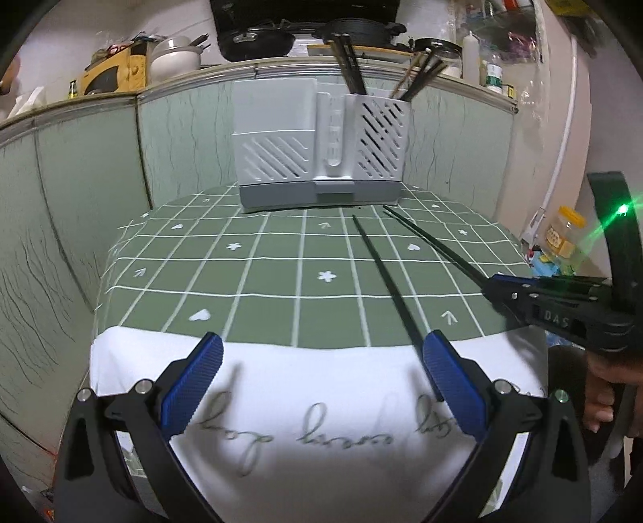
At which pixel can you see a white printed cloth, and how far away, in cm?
column 322, row 382, 13.4 centimeters
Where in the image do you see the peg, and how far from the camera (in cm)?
Not visible.
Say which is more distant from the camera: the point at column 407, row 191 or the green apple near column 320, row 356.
Not in the image.
